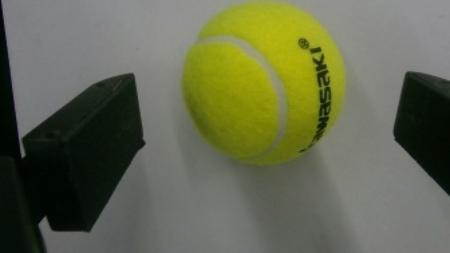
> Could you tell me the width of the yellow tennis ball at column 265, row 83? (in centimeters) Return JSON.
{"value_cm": 6.0}
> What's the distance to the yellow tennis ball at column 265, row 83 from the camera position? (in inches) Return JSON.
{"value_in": 3.7}
